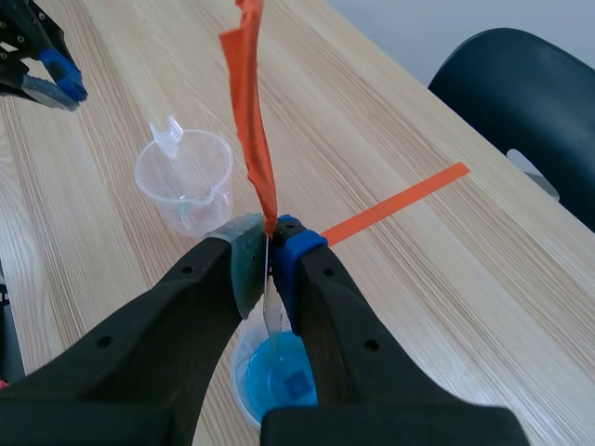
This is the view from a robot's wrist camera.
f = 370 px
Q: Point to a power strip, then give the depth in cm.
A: I don't see a power strip.
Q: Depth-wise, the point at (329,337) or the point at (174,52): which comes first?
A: The point at (329,337) is nearer.
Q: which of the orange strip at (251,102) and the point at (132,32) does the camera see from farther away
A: The point at (132,32) is deeper.
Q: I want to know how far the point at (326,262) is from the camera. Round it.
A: Roughly 9 centimeters.
